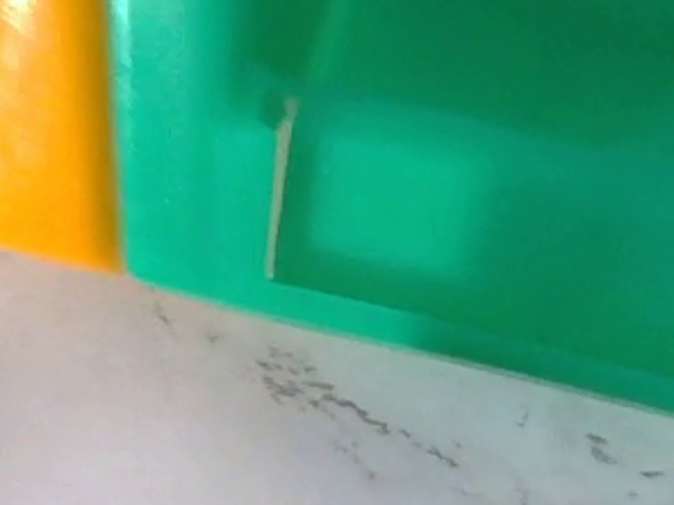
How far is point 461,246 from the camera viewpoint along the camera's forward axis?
0.084m

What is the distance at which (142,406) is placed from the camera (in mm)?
126

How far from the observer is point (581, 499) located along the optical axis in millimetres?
120

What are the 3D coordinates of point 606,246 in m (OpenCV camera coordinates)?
(0.024, 0.000, 0.081)

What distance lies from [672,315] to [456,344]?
0.070 feet

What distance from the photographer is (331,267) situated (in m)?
0.089

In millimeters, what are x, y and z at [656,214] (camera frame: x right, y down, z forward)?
(28, -3, 78)

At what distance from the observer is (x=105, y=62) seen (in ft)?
0.255

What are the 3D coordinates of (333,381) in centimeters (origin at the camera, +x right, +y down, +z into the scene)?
(0.0, 1.8, 12.4)

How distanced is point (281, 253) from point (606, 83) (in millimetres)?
60

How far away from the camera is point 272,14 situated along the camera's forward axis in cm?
7.8

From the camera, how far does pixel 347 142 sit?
79 millimetres

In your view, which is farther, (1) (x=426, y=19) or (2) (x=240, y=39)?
(1) (x=426, y=19)

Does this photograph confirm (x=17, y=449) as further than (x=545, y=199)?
Yes

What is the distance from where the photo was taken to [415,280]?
88mm

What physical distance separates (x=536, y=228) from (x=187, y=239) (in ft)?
0.111

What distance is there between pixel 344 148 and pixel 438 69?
5.0cm

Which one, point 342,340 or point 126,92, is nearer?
point 126,92

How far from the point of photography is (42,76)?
8.0 centimetres
